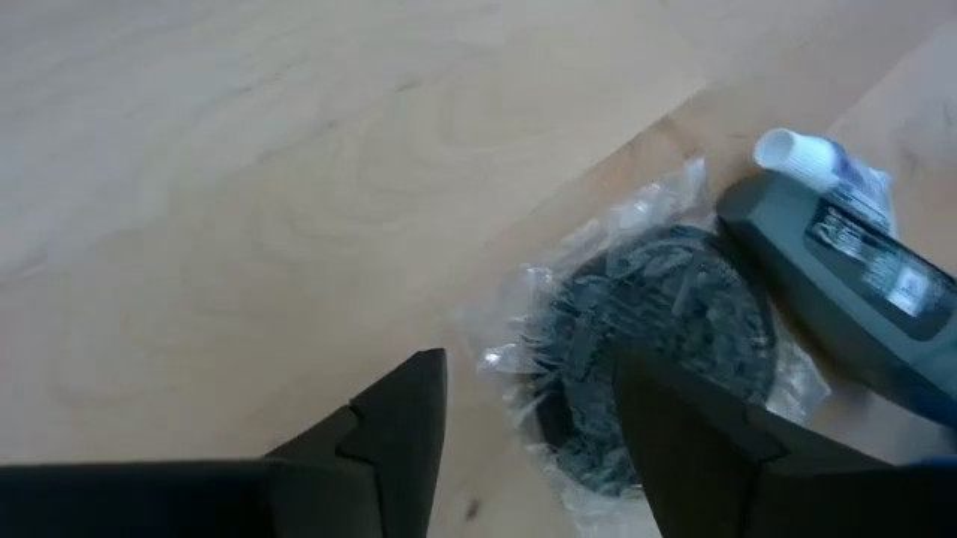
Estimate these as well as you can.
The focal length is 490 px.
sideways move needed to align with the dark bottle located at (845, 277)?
107 mm to the right
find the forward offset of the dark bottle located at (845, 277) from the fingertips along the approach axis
48 mm
